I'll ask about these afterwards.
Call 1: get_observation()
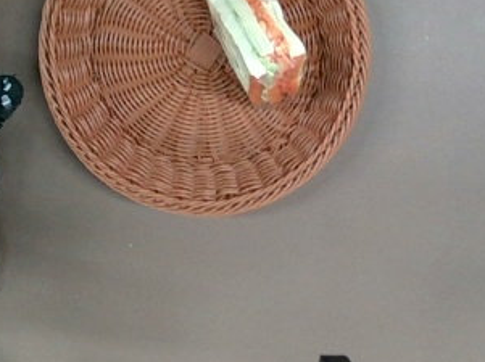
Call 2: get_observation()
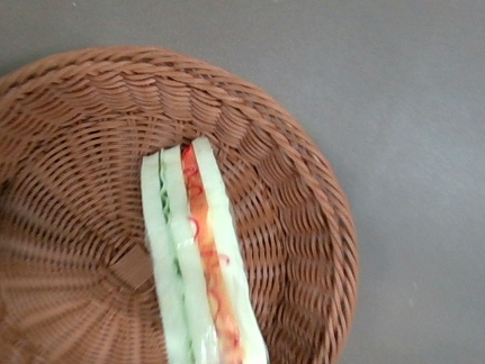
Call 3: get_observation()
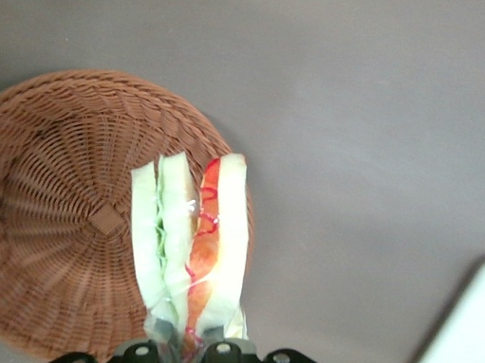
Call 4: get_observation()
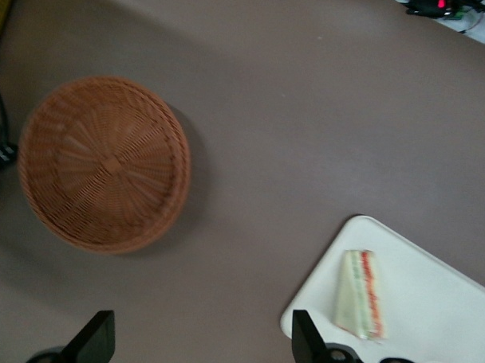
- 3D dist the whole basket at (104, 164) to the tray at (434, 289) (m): 0.617
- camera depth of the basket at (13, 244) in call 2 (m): 0.278
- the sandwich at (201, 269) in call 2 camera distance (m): 0.214
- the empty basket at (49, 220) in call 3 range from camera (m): 0.358
